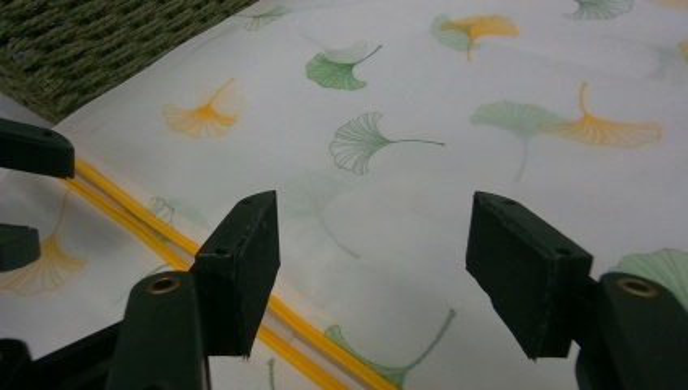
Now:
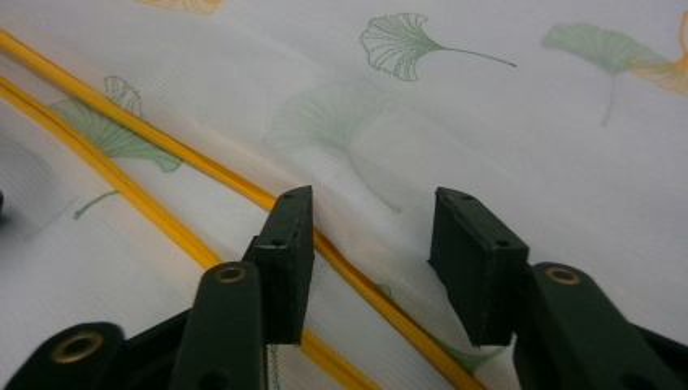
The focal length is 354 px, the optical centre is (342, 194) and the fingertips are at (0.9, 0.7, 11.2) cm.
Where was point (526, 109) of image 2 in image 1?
[456, 177]
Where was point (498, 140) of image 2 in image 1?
[434, 205]
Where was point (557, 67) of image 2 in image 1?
[482, 139]
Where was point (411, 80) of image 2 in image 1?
[365, 172]
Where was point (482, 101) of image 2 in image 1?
[420, 178]
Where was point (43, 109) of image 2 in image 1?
[119, 212]
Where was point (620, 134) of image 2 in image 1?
[531, 185]
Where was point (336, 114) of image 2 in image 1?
[310, 199]
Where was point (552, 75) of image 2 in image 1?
[478, 146]
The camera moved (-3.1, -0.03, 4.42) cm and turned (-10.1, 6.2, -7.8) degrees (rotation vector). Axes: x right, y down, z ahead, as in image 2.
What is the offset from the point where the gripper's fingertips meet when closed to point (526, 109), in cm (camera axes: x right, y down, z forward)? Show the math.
Match in image 1: (456, 177)
Lens distortion: small
Corrected for the turn = (456, 177) rotated by (10.1, -6.2, 7.8) degrees = (422, 128)
Parallax in x = 422 - 526 = -104 px
Pixels from centre = 422 - 342 = 80 px
Depth = (focal length * move right - pixels from centre * move ahead) / parallax = (354 * (-3.1) - 80 * 4.42) / (-104) = (-1097.4 - 353.6) / (-104) = -1451 / (-104) = 14.0 cm
Right of the camera = (x - centre x) * depth / focal length = (526 - 342) * 14.0 / 354 = 7.3 cm
Down from the camera = (y - centre y) * depth / focal length = (109 - 194) * 14.0 / 354 = -3.4 cm
Offset = (right, down, depth) - fingertips = (7.3, -3.4, 14.0) - (0.9, 0.7, 11.2) = (6.4, -4.1, 2.8) cm
Is that point where the fingertips would close? no
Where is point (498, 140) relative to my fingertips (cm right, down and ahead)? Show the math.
Match in image 1: (434, 205)
Lens distortion: small
Corrected for the turn = (434, 205) rotated by (10.1, -6.2, 7.8) degrees = (397, 153)
Parallax in x = 397 - 498 = -101 px
Pixels from centre = 397 - 342 = 55 px
Depth = (focal length * move right - pixels from centre * move ahead) / parallax = (354 * (-3.1) - 55 * 4.42) / (-101) = (-1097.4 - 243.1) / (-101) = -1340.5 / (-101) = 13.3 cm
Right of the camera = (x - centre x) * depth / focal length = (498 - 342) * 13.3 / 354 = 5.9 cm
Down from the camera = (y - centre y) * depth / focal length = (140 - 194) * 13.3 / 354 = -2.0 cm
Offset = (right, down, depth) - fingertips = (5.9, -2.0, 13.3) - (0.9, 0.7, 11.2) = (5.0, -2.7, 2.1) cm
Is that point where the fingertips would close? no
